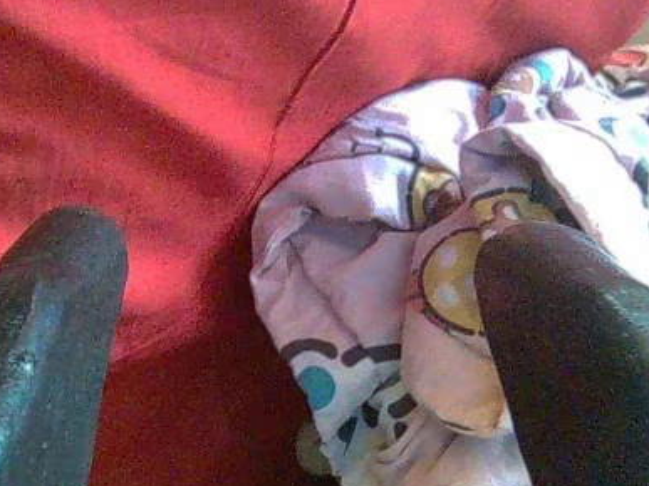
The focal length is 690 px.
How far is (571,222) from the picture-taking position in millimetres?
391

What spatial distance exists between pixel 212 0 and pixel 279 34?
0.052 meters

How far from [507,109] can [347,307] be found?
20.9 centimetres

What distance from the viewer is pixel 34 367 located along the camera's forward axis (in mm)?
63

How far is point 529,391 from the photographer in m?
0.092

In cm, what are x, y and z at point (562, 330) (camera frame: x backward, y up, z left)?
(-8.4, -1.0, -2.8)

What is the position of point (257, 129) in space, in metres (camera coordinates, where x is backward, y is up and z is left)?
(-0.344, 0.058, 0.035)

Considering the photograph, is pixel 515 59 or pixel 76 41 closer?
pixel 76 41

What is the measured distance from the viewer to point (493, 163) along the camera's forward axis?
40.2cm

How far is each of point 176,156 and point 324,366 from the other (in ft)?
0.556

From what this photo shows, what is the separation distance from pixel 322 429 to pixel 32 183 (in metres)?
0.250

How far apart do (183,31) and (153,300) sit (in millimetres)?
180

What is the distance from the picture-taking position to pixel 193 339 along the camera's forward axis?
1.412 feet

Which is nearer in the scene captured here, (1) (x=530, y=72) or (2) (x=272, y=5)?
(2) (x=272, y=5)

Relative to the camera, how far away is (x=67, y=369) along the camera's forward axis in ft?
0.232

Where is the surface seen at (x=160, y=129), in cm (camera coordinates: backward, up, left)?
(-26.8, 4.6, 6.7)

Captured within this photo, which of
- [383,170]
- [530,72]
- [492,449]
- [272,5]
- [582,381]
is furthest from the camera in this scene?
[530,72]

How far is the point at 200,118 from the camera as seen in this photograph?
285mm

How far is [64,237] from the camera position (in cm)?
8.7

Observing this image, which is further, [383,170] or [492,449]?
[383,170]

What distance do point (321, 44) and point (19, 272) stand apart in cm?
25.9

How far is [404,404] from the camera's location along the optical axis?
0.420m

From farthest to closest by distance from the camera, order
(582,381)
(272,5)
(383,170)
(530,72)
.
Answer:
(530,72) → (383,170) → (272,5) → (582,381)
